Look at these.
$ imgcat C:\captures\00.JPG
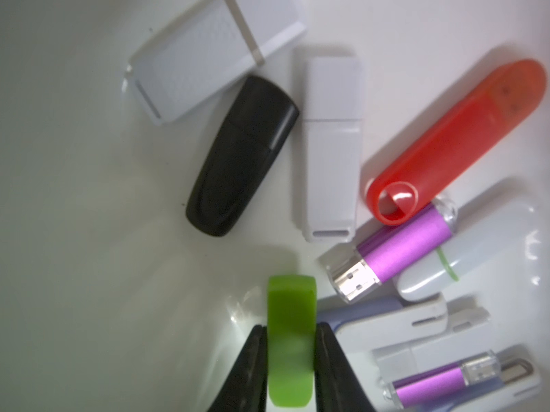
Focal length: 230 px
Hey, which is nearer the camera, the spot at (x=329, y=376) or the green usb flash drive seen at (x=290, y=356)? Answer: The spot at (x=329, y=376), by the look of it.
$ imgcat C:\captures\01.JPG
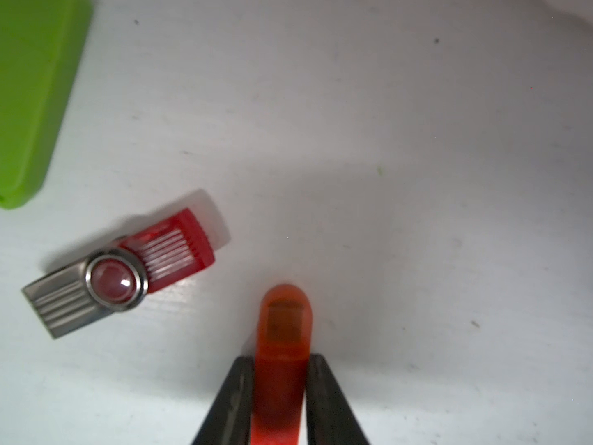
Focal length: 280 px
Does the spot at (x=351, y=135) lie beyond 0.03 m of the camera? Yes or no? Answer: yes
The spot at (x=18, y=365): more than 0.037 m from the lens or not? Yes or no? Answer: yes
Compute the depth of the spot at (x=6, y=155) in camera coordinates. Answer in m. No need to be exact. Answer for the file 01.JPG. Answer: It's about 0.06 m away.
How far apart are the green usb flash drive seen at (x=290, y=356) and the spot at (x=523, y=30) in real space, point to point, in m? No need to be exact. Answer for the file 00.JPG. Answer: Looks like 0.12 m.
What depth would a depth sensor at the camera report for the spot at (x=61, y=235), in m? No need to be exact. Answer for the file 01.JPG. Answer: Estimated at 0.08 m.
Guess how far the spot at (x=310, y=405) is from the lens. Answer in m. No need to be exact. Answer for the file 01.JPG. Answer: It's roughly 0.08 m from the lens.
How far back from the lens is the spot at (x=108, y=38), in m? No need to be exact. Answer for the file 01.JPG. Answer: Its depth is about 0.07 m.
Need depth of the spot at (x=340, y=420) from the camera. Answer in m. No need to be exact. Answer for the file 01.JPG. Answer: It's about 0.07 m away.
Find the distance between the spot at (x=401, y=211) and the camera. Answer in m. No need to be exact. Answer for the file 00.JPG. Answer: Roughly 0.08 m from the viewpoint.
